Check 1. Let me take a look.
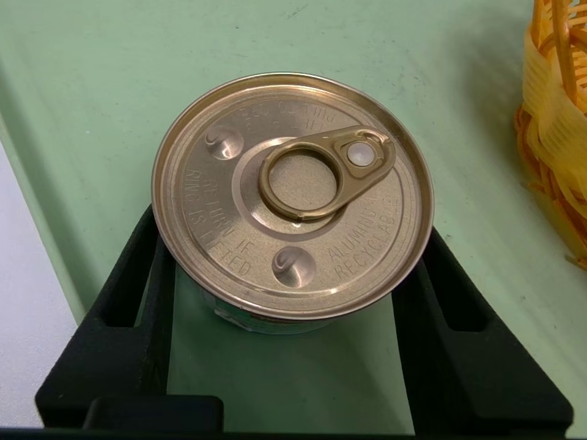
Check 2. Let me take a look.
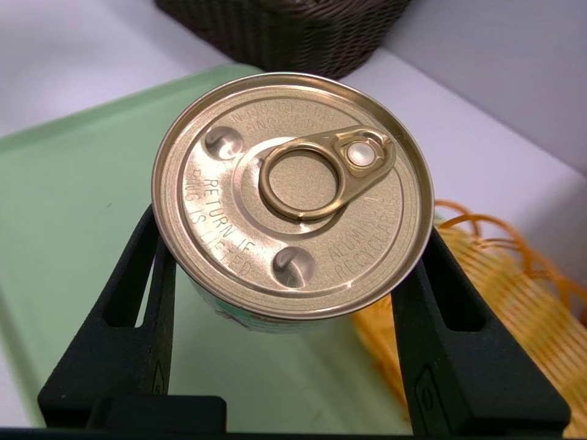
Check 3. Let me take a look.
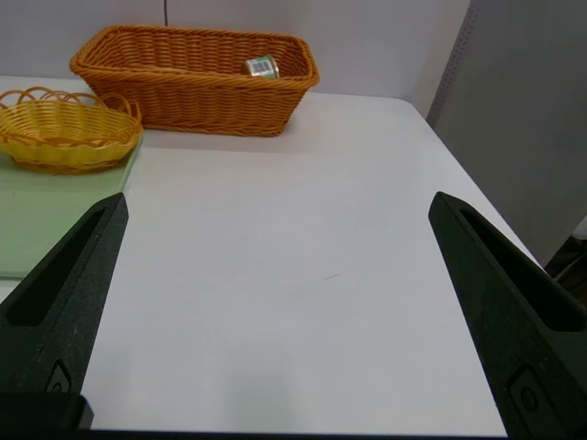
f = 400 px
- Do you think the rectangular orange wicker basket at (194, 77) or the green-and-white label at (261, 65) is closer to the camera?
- The rectangular orange wicker basket.
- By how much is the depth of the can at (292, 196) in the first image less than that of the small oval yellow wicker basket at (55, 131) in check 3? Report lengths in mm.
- 368mm.
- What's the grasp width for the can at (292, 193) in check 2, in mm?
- 67mm.
